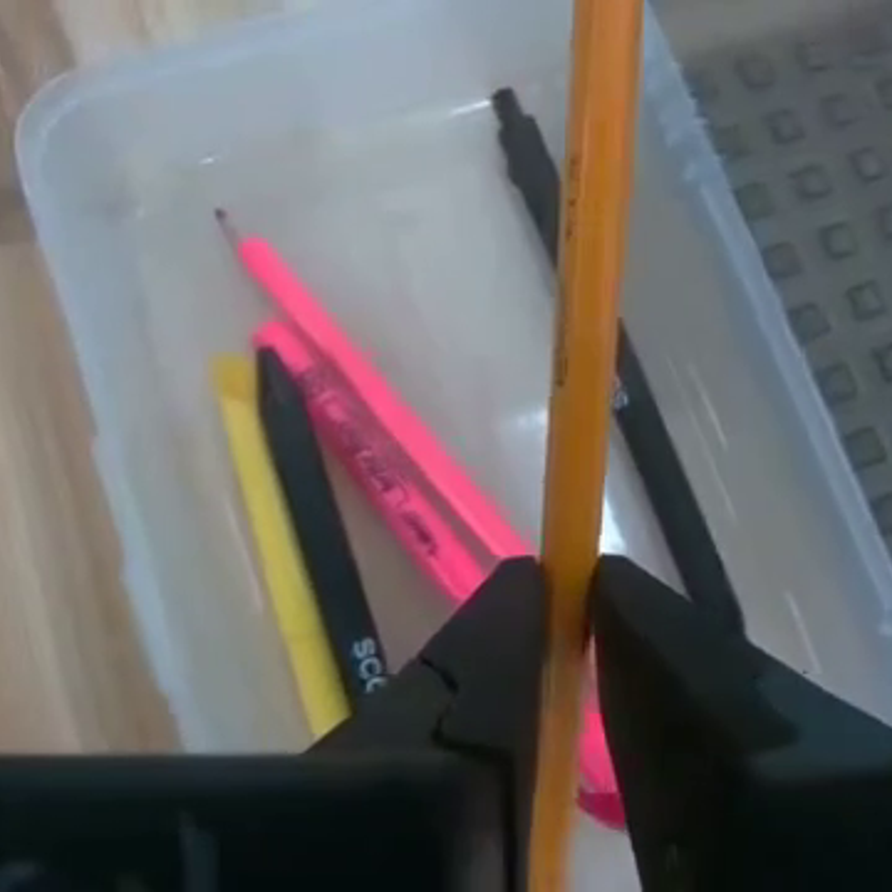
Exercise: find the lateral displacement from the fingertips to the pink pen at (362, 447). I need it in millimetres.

left 37 mm

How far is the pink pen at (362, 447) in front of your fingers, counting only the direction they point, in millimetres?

69 mm

